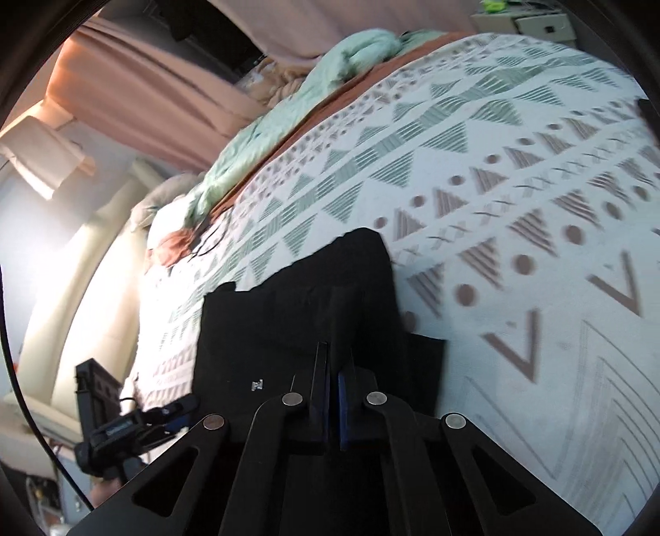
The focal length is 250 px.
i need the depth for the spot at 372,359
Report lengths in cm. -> The depth is 15.2 centimeters.
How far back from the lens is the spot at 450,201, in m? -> Somewhere near 0.209 meters.
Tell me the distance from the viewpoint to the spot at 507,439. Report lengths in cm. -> Somewhere near 9.6 centimeters.
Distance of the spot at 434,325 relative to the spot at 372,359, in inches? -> About 2.0 inches.
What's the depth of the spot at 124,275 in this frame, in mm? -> I'd say 1056 millimeters.
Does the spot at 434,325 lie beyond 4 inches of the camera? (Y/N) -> Y
